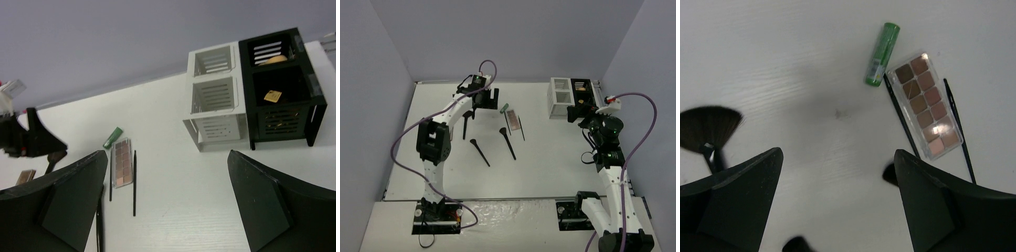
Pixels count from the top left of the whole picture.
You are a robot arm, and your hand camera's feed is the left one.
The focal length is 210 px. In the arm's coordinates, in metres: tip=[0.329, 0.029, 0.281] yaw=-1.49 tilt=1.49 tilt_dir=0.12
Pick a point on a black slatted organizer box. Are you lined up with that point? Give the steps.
Black slatted organizer box: pixel (281, 89)
Where the gripper would land if lowered vertically: (227, 225)
Gap right in the picture ≈ 0.144 m
Gap up in the picture ≈ 0.204 m
Picture right, in the arm's axes = (cos(yaw), sin(yaw)) = (cos(-1.49), sin(-1.49)) = (0.081, -0.997)
Picture up, in the arm's axes = (-sin(yaw), cos(yaw)) = (0.997, 0.081)
Move = gap right × picture right + gap up × picture up = 0.144 × (0.081, -0.997) + 0.204 × (0.997, 0.081) = (0.215, -0.127) m
New position = tip + move = (0.329, 0.029) + (0.215, -0.127) = (0.544, -0.098) m
Distance to move = √(0.215² + (-0.127)²) = 0.250 m
Lined up (within 0.02 m)? 0.250 ≥ 0.02, so no
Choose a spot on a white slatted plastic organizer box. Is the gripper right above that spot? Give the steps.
White slatted plastic organizer box: pixel (215, 100)
Where the gripper would land if lowered vertically: (227, 225)
Gap right in the picture ≈ 0.022 m, ignoring height (the point only appears left of the landing spot because of the viewpoint)
Gap up in the picture ≈ 0.228 m
Picture right, in the arm's axes = (cos(yaw), sin(yaw)) = (cos(-1.49), sin(-1.49)) = (0.081, -0.997)
Picture up, in the arm's axes = (-sin(yaw), cos(yaw)) = (0.997, 0.081)
Move = gap right × picture right + gap up × picture up = 0.022 × (0.081, -0.997) + 0.228 × (0.997, 0.081) = (0.229, -0.003) m
New position = tip + move = (0.329, 0.029) + (0.229, -0.003) = (0.558, 0.026) m
Distance to move = √(0.229² + (-0.003)²) = 0.229 m
Lined up (within 0.02 m)? 0.229 ≥ 0.02, so no
